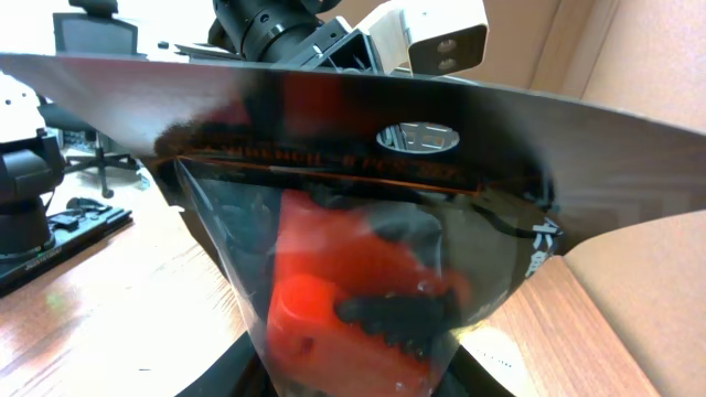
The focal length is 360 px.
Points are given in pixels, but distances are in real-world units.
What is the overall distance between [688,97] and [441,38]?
1.587 ft

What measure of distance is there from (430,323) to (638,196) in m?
0.048

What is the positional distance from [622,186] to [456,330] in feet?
0.141

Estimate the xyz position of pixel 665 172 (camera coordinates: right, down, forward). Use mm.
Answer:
(57, -5, 64)

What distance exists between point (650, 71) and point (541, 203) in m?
0.655

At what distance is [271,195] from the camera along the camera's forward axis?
0.075 metres

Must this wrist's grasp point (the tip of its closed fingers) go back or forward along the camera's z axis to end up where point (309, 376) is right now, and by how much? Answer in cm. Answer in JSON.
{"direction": "back", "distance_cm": 1.9}

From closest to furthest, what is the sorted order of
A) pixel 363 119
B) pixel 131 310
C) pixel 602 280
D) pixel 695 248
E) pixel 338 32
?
1. pixel 363 119
2. pixel 338 32
3. pixel 131 310
4. pixel 695 248
5. pixel 602 280

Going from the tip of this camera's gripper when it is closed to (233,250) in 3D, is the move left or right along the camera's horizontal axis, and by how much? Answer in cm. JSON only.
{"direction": "left", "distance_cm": 2.4}

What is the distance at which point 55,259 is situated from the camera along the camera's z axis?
432mm

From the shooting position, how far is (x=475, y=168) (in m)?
0.069

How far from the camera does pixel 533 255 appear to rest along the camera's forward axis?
0.252 feet

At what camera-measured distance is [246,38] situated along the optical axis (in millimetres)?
219

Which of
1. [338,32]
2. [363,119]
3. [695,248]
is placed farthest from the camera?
[695,248]

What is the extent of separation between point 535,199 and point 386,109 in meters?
0.037

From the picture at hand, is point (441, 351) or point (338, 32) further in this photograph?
point (338, 32)

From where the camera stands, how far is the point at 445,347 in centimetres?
7.1

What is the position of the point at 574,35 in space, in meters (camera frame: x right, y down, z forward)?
(0.453, -0.326, 0.714)

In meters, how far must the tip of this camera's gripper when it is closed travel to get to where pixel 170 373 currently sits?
0.320

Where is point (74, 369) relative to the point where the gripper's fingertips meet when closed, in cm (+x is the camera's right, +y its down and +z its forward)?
(-24.8, 12.1, 22.6)

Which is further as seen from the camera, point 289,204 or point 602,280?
point 602,280

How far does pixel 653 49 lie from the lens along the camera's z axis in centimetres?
54.2

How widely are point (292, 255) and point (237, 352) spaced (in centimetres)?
2.1

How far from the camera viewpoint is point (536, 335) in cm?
46.7

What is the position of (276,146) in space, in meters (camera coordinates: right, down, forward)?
(-0.014, -0.010, 0.070)

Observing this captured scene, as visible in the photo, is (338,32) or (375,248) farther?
(338,32)

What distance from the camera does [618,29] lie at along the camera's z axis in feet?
2.100
